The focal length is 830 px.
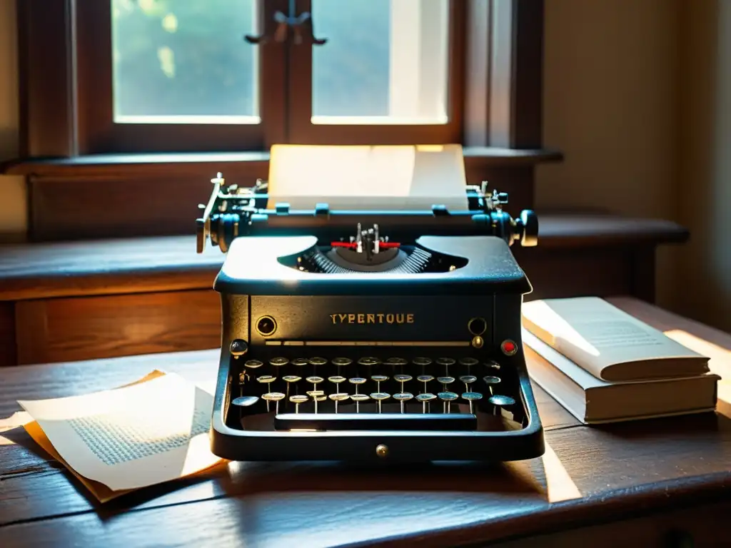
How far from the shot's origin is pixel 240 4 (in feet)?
5.99

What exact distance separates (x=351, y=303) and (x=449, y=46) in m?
1.19

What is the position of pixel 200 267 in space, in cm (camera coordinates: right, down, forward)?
(-27, -1, 135)

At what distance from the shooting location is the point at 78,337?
1322 millimetres

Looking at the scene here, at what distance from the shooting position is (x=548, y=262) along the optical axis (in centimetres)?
163

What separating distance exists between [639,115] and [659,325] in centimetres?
81

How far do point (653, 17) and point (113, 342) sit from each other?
146cm

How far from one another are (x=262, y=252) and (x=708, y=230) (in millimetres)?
1302

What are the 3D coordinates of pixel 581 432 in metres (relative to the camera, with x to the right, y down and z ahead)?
(0.24, 0.18, 0.93)

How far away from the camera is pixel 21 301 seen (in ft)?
4.18

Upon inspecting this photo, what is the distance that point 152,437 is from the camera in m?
0.90

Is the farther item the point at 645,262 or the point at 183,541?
the point at 645,262

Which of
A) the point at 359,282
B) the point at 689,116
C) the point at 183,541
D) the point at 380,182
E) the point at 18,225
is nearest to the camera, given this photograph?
the point at 183,541

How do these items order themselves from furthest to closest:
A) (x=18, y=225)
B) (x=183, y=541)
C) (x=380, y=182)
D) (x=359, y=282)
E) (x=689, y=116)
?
(x=689, y=116), (x=18, y=225), (x=380, y=182), (x=359, y=282), (x=183, y=541)

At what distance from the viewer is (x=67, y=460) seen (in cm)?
84

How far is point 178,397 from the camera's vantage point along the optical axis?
1016 mm

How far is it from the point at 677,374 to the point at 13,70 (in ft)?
4.34

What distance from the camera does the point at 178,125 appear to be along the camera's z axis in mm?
1800

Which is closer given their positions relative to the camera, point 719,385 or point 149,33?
point 719,385

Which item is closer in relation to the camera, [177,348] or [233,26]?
[177,348]

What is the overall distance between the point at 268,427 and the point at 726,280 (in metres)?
1.36

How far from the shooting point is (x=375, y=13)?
75.5 inches

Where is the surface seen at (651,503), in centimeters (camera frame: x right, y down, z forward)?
(27, 22, 78)
